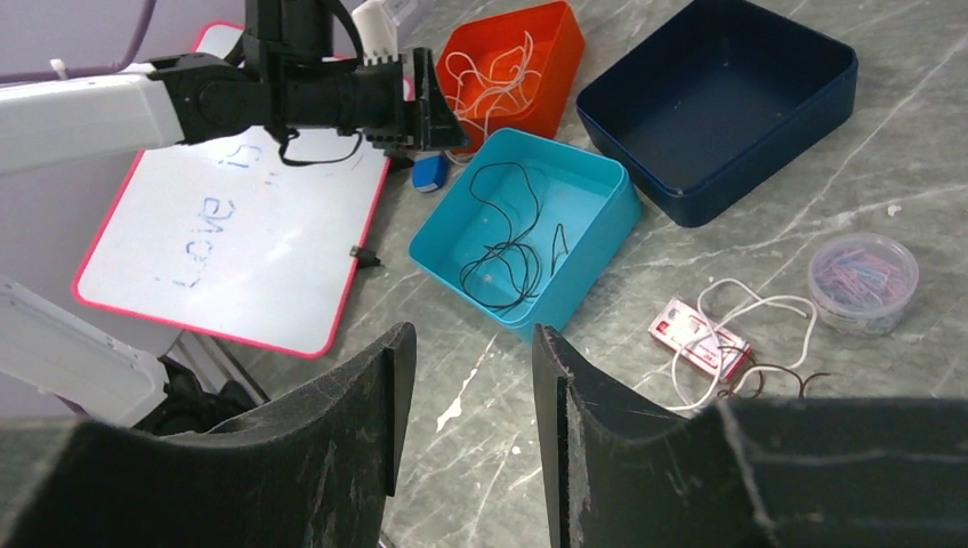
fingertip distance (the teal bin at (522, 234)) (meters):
0.40
